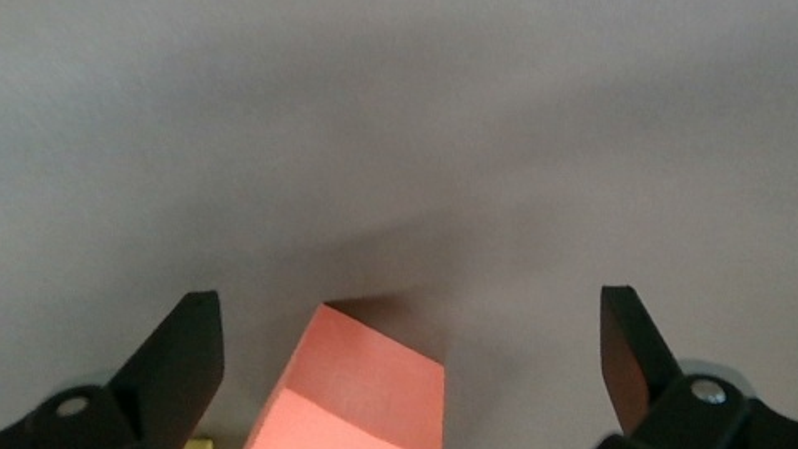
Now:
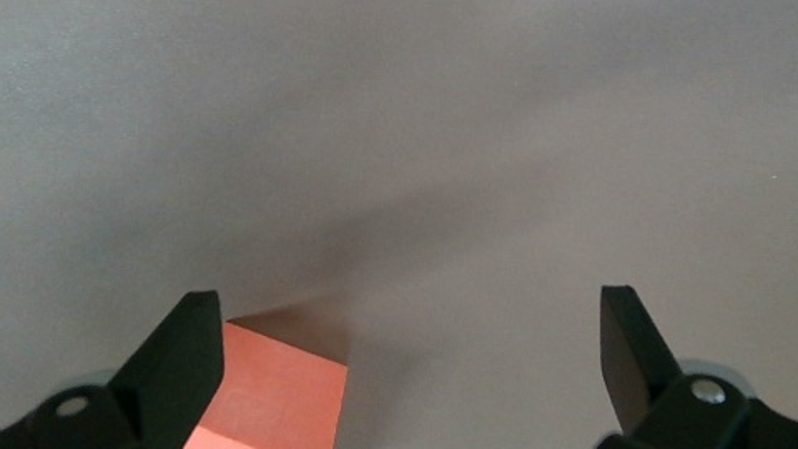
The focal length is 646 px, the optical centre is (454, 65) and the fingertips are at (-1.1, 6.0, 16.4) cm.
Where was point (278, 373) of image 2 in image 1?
[379, 360]
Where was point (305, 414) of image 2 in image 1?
[410, 406]
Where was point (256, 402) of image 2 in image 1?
[362, 386]
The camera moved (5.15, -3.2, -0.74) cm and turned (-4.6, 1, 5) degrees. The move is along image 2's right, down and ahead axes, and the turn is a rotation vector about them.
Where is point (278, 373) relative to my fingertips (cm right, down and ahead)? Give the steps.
In image 1: (379, 360)
Lens distortion: small
With the camera's turn undone = (379, 360) rotated by (4.6, -1, -5) degrees = (393, 306)
Parallax in x = 393 - 278 = 115 px
Pixels from centre = 393 - 454 = -61 px
Depth = (focal length * move right - pixels from centre * move ahead) / parallax = (646 * 5.15 - (-61) * (-0.74)) / 115 = (3326.9 - 45.14) / 115 = 3281.76 / 115 = 28.5 cm
Right of the camera = (x - centre x) * depth / focal length = (278 - 454) * 28.5 / 646 = -7.8 cm
Down from the camera = (y - centre y) * depth / focal length = (373 - 65) * 28.5 / 646 = 13.6 cm
From the fingertips = (right, down, depth) - fingertips = (-7.8, 13.6, 28.5) - (-1.1, 6.0, 16.4) = (-6.7, 7.6, 12.1) cm
Would closing now pinch that exact spot? no
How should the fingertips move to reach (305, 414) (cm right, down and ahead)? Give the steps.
In image 1: (410, 406)
Lens distortion: small
With the camera's turn undone = (410, 406) rotated by (4.6, -1, -5) degrees = (427, 345)
Parallax in x = 427 - 305 = 122 px
Pixels from centre = 427 - 454 = -27 px
Depth = (focal length * move right - pixels from centre * move ahead) / parallax = (646 * 5.15 - (-27) * (-0.74)) / 122 = (3326.9 - 19.98) / 122 = 3306.92 / 122 = 27.1 cm
Right of the camera ~ -6.3 cm
Down from the camera ~ 14.8 cm
From the fingertips = (right, down, depth) - fingertips = (-6.3, 14.8, 27.1) - (-1.1, 6.0, 16.4) = (-5.2, 8.8, 10.7) cm
Would closing now pinch that exact spot? no
